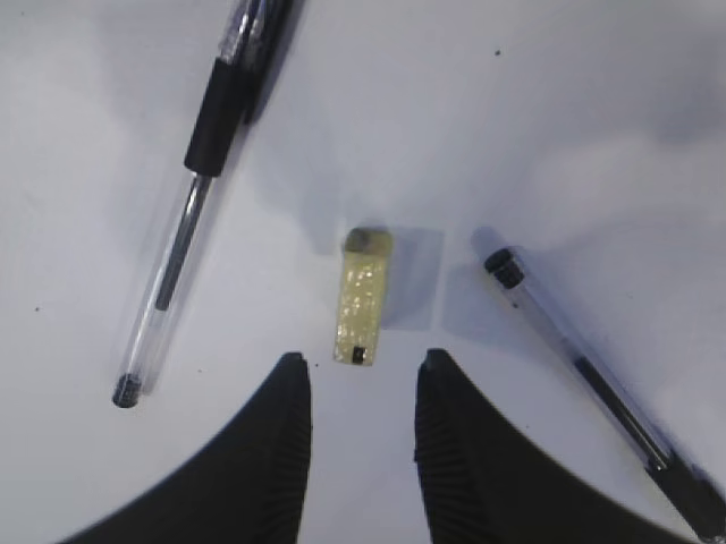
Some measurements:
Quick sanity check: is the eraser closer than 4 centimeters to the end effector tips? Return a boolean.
True
